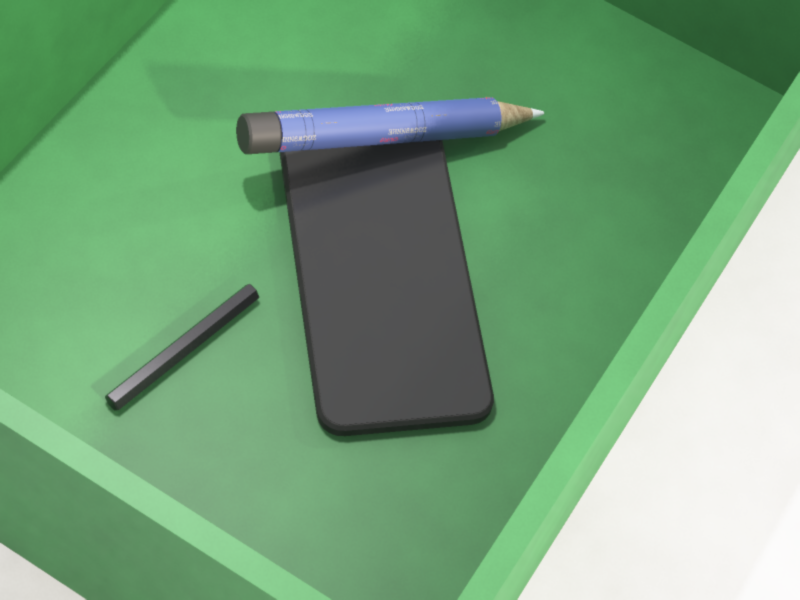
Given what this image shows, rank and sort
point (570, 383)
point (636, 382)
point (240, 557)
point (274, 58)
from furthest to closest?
point (274, 58) → point (570, 383) → point (636, 382) → point (240, 557)

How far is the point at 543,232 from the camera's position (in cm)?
75.4

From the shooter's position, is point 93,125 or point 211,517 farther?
point 93,125

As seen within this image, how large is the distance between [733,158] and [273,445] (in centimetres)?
26.4

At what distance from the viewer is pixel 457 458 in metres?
0.69

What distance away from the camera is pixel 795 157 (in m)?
0.80

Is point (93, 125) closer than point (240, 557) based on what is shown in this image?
No

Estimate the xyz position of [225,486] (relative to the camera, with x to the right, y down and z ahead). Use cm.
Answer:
(-7.0, 7.5, 67.3)

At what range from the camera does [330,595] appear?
654 millimetres

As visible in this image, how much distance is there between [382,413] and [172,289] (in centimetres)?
10.8

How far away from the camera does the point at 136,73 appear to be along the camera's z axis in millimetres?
776

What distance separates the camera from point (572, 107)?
79.3cm

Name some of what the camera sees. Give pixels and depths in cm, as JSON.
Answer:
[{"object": "phone", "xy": [385, 289], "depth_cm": 72.0}]

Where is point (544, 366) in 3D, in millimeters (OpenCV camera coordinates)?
(62, 28, 718)

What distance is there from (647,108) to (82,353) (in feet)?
0.96

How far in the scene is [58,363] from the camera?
69.4 centimetres

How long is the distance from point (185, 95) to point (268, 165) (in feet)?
0.18

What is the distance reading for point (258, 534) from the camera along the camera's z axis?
664 millimetres
